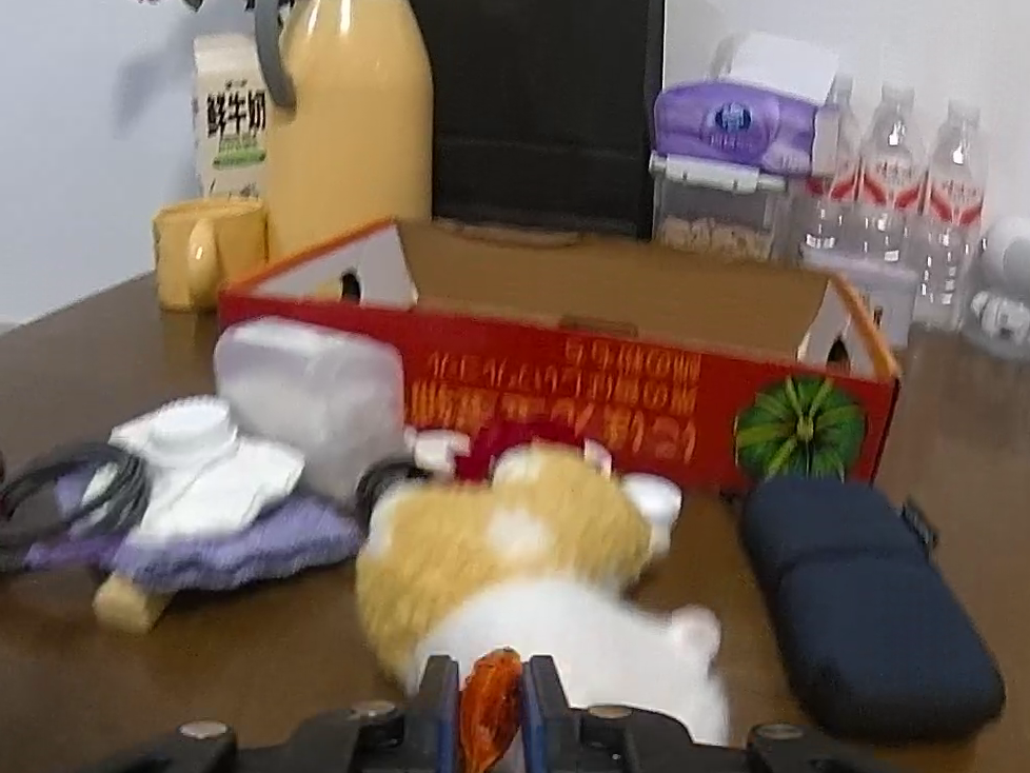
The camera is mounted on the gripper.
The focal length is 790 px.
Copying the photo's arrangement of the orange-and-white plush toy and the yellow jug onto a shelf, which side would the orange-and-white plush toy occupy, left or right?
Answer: right
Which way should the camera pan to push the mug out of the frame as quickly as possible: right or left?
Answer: right
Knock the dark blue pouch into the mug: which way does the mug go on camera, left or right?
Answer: left
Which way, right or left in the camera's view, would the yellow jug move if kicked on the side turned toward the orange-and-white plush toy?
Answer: left
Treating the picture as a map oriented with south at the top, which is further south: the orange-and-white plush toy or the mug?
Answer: the mug
